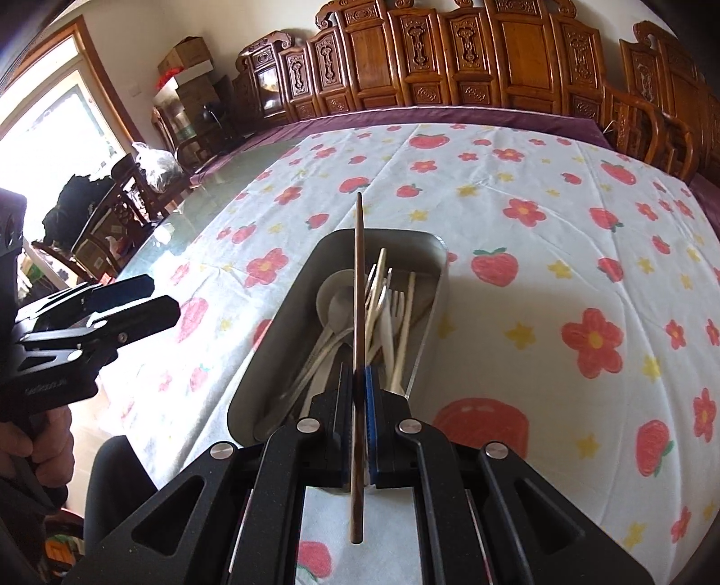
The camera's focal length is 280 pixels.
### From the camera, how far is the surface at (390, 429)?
8.1 cm.

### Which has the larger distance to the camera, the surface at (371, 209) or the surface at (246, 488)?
The surface at (371, 209).

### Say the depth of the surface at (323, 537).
15.0 cm.

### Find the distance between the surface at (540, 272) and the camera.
23.2 cm.

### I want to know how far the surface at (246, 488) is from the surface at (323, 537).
14.7 cm.

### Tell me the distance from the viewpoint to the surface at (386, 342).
21.5 cm.

